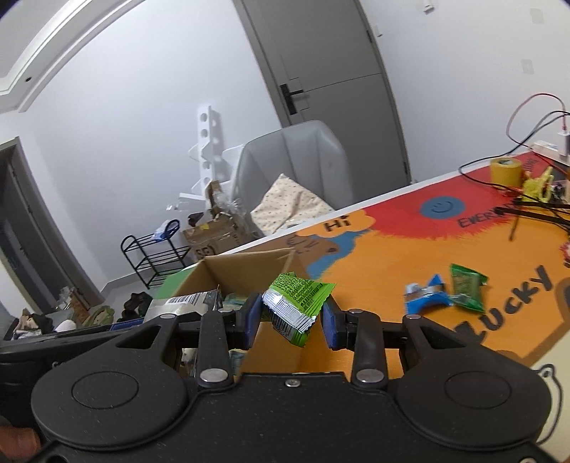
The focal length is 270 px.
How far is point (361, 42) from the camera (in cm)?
156.7
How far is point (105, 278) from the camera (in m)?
2.421
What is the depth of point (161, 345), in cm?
6.8
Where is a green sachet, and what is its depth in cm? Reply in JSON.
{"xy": [297, 302], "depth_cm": 12.7}
